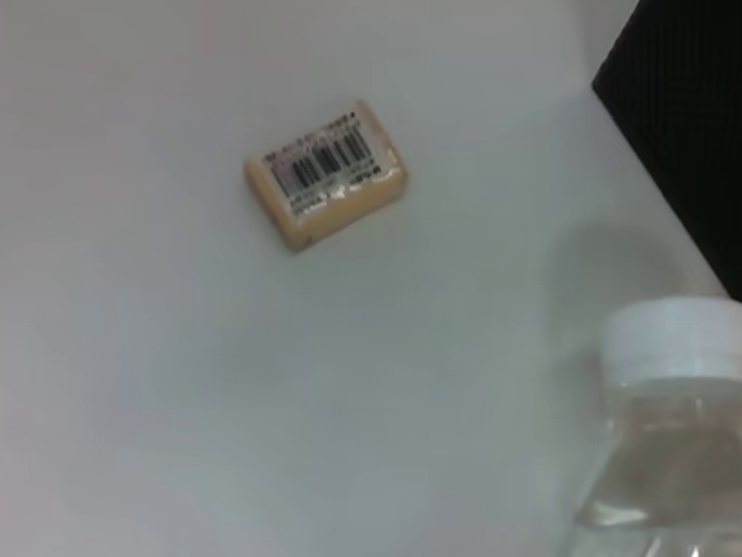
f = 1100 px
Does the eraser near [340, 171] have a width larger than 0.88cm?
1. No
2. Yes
2.
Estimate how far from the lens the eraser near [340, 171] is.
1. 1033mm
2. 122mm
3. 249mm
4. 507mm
3.
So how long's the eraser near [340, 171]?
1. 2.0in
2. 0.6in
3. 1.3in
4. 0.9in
3.
